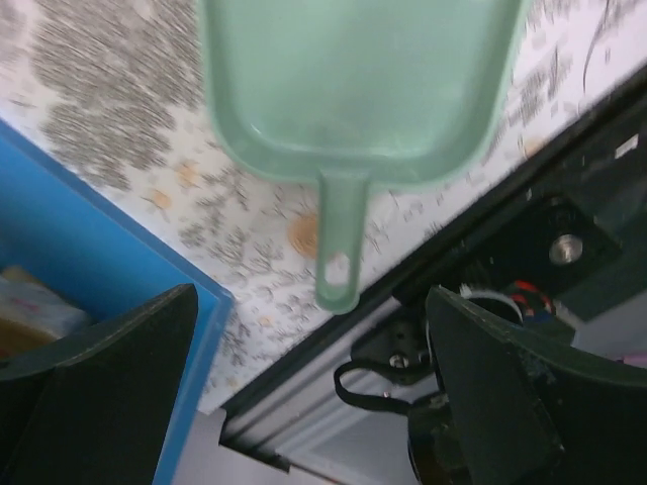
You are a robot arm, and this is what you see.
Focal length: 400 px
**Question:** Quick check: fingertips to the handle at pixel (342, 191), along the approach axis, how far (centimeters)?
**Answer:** 7.6 cm.

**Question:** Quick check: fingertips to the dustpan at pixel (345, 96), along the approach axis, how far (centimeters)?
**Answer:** 11.2 cm.

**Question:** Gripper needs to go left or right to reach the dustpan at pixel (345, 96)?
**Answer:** Right.

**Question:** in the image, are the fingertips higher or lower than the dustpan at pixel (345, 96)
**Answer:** Lower.

